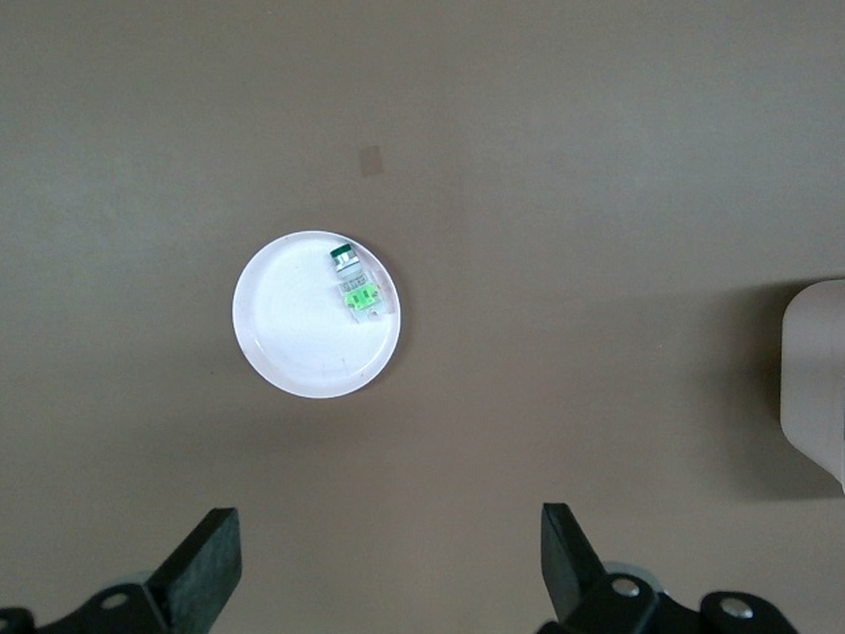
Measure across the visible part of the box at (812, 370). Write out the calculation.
Actual size ≈ 17.9 cm
Opposite edges: (812, 285), (812, 460)
Size in the image = 460 - 285 = 175 px
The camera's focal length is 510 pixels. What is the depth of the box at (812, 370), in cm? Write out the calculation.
Distance from the camera = focal length × actual size / size in the image = 510 × 17.9 / 175 = 52.2 cm
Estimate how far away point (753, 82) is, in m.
0.525
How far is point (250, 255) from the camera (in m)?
0.567
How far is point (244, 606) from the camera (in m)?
0.633
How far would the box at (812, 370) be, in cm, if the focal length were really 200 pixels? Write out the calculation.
Distance from the camera = focal length × actual size / size in the image = 200 × 17.9 / 175 = 20.5 cm
